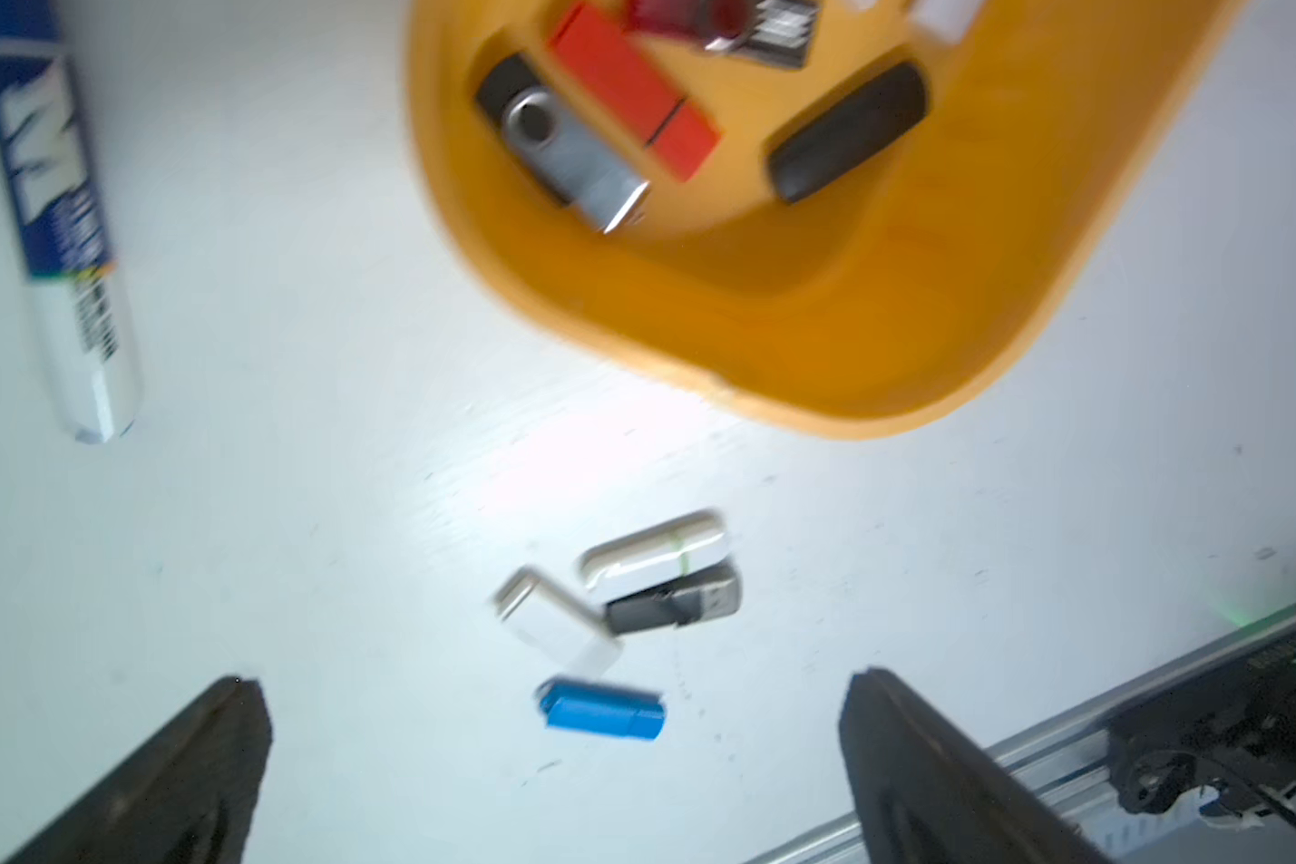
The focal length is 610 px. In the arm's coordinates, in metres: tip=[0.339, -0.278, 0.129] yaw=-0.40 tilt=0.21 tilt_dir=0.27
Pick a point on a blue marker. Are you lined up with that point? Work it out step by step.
Blue marker: at (21, 63)
Going straight down, the gripper lands at: (504, 396)
Error right in the picture ≈ -0.109 m
Error up in the picture ≈ 0.094 m
Picture right, in the arm's axes = (cos(yaw), sin(yaw)) = (cos(-0.40), sin(-0.40)) = (0.921, -0.389)
Picture up, in the arm's axes = (-sin(yaw), cos(yaw)) = (0.389, 0.921)
Move = error right * picture right + error up * picture up = -0.109 * (0.921, -0.389) + 0.094 * (0.389, 0.921) = (-0.064, 0.129) m
Target = tip + move = (0.339, -0.278) + (-0.064, 0.129) = (0.275, -0.149) m
Distance to move = sqrt((-0.064)^2 + 0.129^2) = 0.144 m
Lined up (within 0.02 m)? 0.144 >= 0.02, so no
